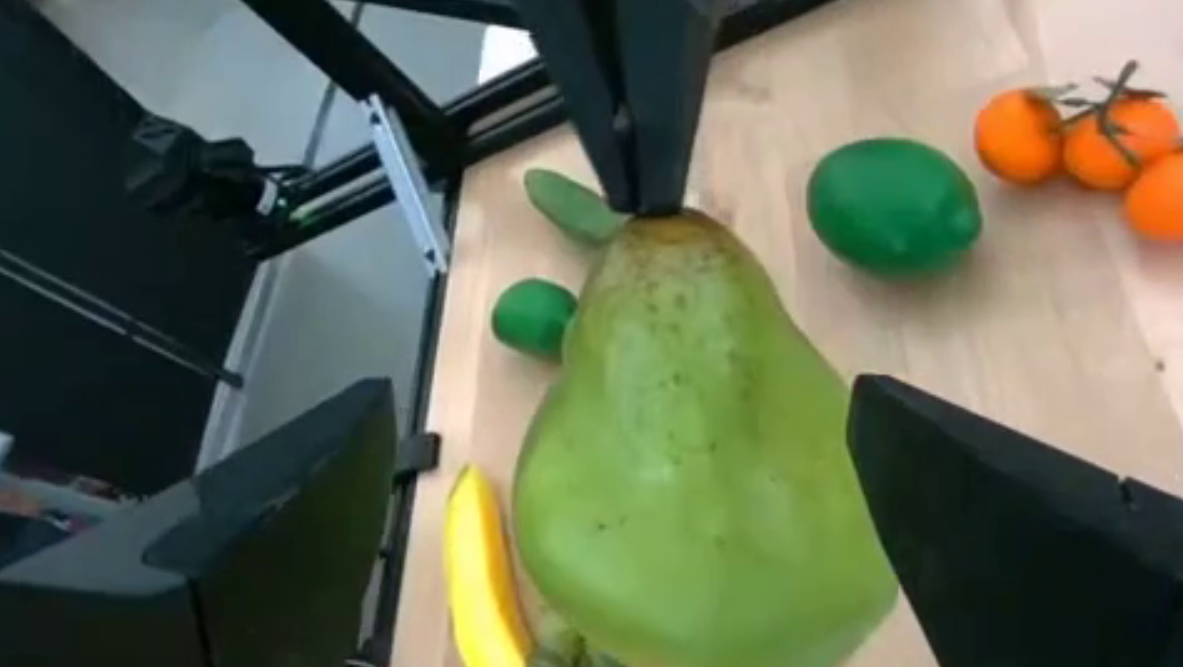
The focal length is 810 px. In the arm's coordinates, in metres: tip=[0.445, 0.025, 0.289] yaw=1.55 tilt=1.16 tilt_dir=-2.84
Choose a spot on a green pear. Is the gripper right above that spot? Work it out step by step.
Green pear: at (702, 468)
Spot straight below the gripper: (721, 485)
Offset right in the picture ≈ -0.002 m
Offset up in the picture ≈ 0.003 m
Picture right, in the arm's axes = (cos(yaw), sin(yaw)) = (cos(1.55), sin(1.55)) = (0.021, 1.000)
Picture up, in the arm's axes = (-sin(yaw), cos(yaw)) = (-1.000, 0.021)
Move = offset right × picture right + offset up × picture up = -0.002 × (0.021, 1.000) + 0.003 × (-1.000, 0.021) = (-0.003, -0.002) m
Target = tip + move = (0.445, 0.025) + (-0.003, -0.002) = (0.442, 0.023) m
Length of the move = √((-0.003)² + (-0.002)²) = 0.004 m
Lined up (within 0.02 m)? 0.004 < 0.02, so yes
